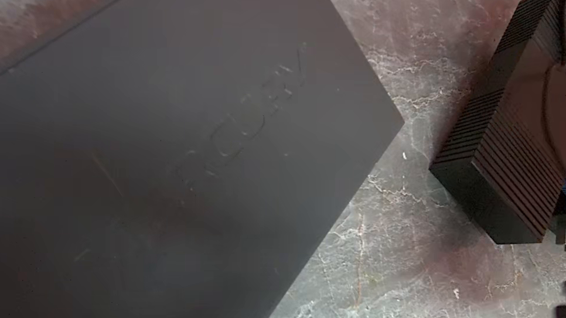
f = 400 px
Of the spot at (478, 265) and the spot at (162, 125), the spot at (162, 125) is higher.
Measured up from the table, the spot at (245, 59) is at 2.6 cm.
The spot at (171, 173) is 2.6 cm above the table.
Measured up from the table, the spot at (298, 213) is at 2.5 cm.
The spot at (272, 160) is 2.5 cm above the table.
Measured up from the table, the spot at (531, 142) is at 3.1 cm.
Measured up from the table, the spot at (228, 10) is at 2.6 cm.
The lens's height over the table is 14.3 cm.
